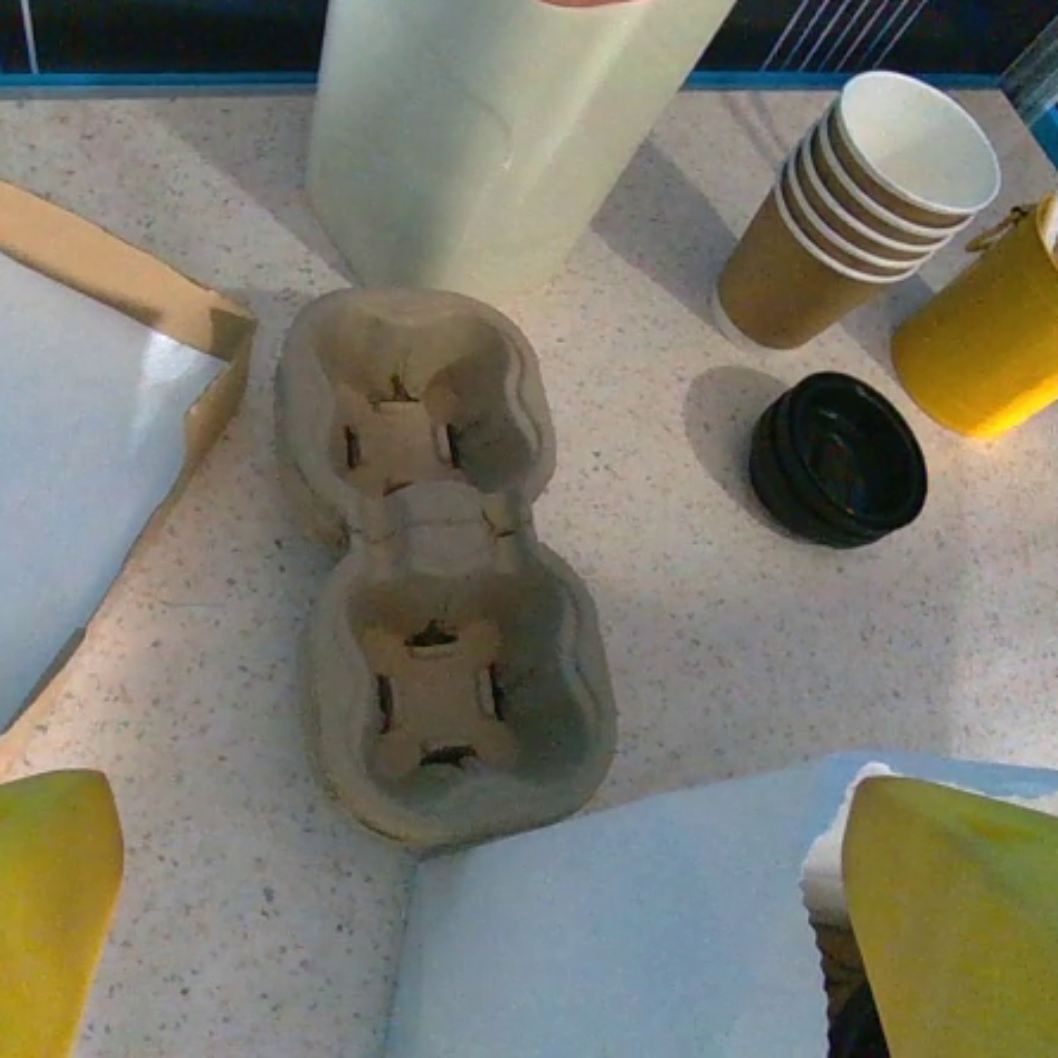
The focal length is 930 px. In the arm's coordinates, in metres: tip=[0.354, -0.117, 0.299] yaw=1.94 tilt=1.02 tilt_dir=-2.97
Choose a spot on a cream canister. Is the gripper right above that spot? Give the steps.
Cream canister: at (502, 84)
Where the gripper would land: (239, 950)
Offset right in the image: about 0.046 m
Offset up in the image: about 0.279 m
Image right, in the arm's axes = (cos(yaw), sin(yaw)) = (cos(1.94), sin(1.94)) = (-0.361, 0.933)
Image up, in the arm's axes = (-sin(yaw), cos(yaw)) = (-0.933, -0.361)
Move = offset right * image right + offset up * image up = 0.046 * (-0.361, 0.933) + 0.279 * (-0.933, -0.361) = (-0.277, -0.058) m
Target = tip + move = (0.354, -0.117) + (-0.277, -0.058) = (0.077, -0.175) m
Distance to move = sqrt((-0.277)^2 + (-0.058)^2) = 0.283 m
Lined up (within 0.02 m)? 0.283 >= 0.02, so no
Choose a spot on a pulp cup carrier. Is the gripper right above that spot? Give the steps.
Pulp cup carrier: at (433, 569)
Where the gripper would land: (239, 950)
Offset right in the image: about 0.047 m
Offset up in the image: about 0.122 m
Image right, in the arm's axes = (cos(yaw), sin(yaw)) = (cos(1.94), sin(1.94)) = (-0.361, 0.933)
Image up, in the arm's axes = (-sin(yaw), cos(yaw)) = (-0.933, -0.361)
Move = offset right * image right + offset up * image up = 0.047 * (-0.361, 0.933) + 0.122 * (-0.933, -0.361) = (-0.131, 0.000) m
Target = tip + move = (0.354, -0.117) + (-0.131, 0.000) = (0.223, -0.117) m
Distance to move = sqrt((-0.131)^2 + 0.000^2) = 0.131 m
Lined up (within 0.02 m)? 0.131 >= 0.02, so no
